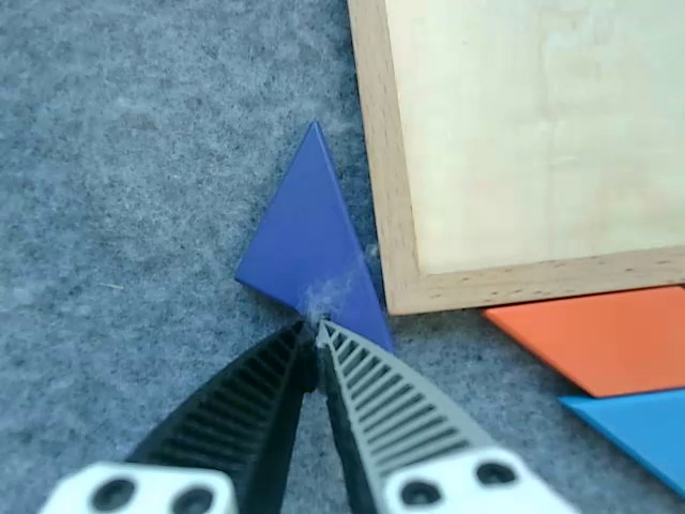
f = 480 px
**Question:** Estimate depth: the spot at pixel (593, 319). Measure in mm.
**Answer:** The depth is 114 millimeters.

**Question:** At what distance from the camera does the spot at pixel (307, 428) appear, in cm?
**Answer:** I'd say 12.7 centimeters.

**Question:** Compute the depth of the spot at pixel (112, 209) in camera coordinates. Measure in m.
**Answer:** Looks like 0.134 meters.

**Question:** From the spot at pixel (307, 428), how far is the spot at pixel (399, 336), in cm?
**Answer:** Around 3.4 centimeters, point to point.

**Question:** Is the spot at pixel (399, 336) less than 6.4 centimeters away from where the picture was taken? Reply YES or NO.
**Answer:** NO

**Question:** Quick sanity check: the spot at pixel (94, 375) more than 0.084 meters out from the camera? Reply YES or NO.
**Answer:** YES

